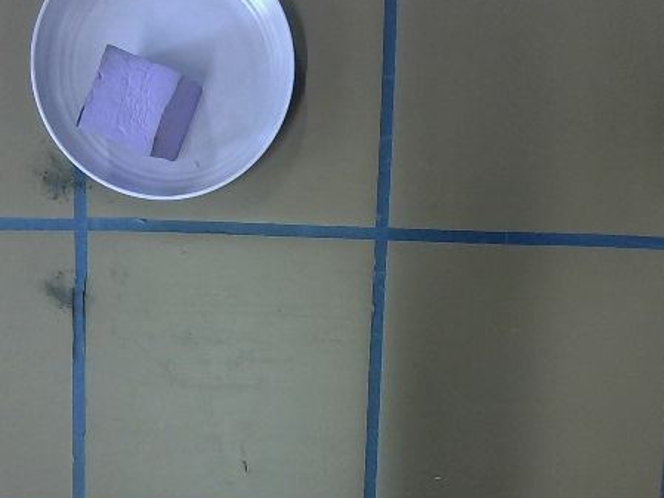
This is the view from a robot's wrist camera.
Give the depth of the lavender plate near (235, 11) relative to the camera.
roughly 53.3 cm
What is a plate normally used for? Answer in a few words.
Holding or serving food
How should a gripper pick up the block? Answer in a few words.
Grip it gently by opposite sides
Range to the purple block near (139, 99)?
roughly 48.0 cm
What depth would a depth sensor at the camera report for the surface at (439, 373)?
roughly 54.5 cm
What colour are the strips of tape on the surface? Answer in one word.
Blue
